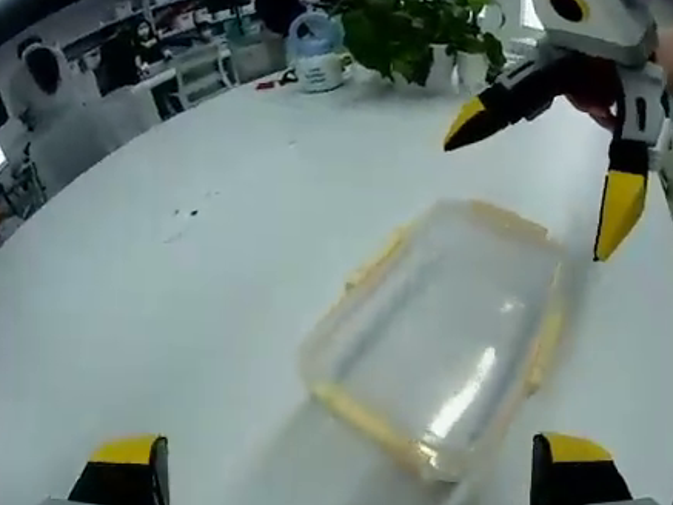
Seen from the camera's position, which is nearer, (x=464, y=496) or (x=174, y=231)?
(x=464, y=496)

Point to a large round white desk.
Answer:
[187,268]

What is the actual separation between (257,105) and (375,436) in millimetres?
767

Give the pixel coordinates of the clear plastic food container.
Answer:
(442,337)

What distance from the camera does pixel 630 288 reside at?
0.757ft

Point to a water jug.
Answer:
(319, 53)

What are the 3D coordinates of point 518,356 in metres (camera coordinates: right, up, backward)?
(0.134, -0.075, -0.205)

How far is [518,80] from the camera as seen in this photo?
0.616 ft

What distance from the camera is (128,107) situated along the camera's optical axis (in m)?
1.003

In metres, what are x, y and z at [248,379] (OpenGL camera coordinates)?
(-0.066, -0.091, -0.221)

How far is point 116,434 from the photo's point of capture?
18.9 cm

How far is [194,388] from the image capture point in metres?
0.218

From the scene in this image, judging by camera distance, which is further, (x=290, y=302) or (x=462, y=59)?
(x=462, y=59)

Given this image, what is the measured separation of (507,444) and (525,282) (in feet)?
0.488

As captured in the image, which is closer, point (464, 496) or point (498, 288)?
point (464, 496)

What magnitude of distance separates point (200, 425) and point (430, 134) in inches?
19.75

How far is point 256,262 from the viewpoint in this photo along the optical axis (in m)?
0.312

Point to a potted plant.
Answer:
(418, 25)

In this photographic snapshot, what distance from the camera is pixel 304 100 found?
0.704 metres

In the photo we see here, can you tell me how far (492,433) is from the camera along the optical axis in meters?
0.168

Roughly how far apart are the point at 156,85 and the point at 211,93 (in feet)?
1.843
